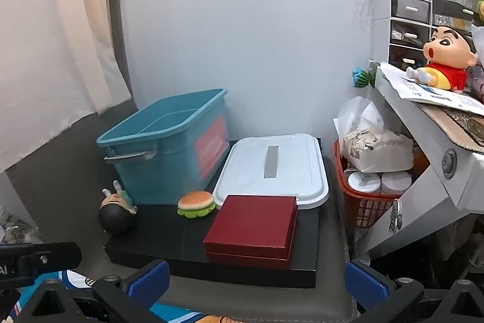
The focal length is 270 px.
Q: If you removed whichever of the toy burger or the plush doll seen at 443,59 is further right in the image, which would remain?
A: the toy burger
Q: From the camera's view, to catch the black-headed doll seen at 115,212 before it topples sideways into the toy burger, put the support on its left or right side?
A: right
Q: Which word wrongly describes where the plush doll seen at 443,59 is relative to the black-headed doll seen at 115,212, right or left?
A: left
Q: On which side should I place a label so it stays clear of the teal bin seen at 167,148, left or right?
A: right
